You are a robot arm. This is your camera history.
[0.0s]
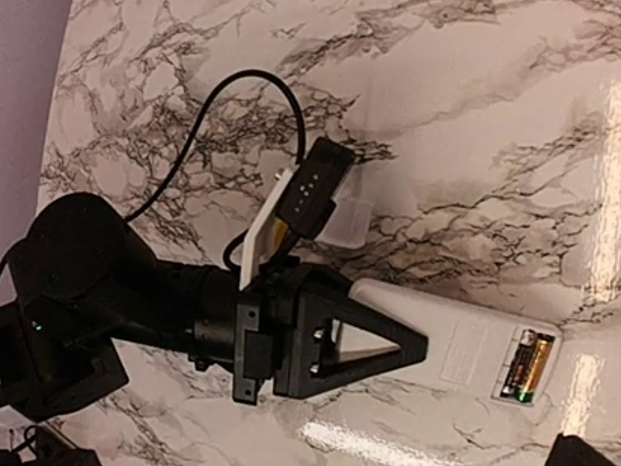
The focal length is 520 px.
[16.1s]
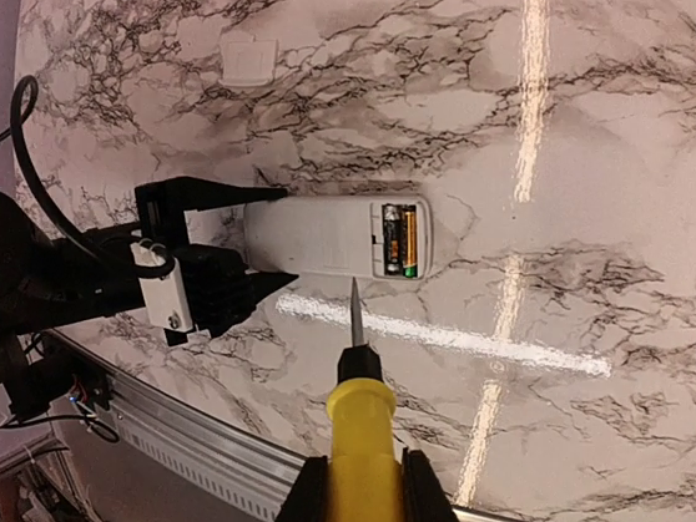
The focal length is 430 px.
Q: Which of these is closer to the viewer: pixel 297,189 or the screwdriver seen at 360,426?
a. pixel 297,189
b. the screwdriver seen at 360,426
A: b
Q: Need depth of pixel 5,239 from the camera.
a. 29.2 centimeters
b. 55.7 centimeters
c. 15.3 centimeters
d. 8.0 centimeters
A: c
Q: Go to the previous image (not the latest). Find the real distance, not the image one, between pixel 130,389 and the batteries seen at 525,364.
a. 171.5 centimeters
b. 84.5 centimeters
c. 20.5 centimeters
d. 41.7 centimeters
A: d
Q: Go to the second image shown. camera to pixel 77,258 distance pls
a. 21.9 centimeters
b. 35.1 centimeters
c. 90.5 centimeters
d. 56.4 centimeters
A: a
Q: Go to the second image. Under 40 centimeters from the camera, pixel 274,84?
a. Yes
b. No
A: a
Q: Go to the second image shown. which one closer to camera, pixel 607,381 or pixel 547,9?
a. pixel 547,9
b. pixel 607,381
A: a
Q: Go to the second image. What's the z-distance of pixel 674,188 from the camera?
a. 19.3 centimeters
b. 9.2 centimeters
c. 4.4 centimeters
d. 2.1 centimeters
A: a
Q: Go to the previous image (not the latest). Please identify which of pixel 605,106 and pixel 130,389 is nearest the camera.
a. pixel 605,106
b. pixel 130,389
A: a
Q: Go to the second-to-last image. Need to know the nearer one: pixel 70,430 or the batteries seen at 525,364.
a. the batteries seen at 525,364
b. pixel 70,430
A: a
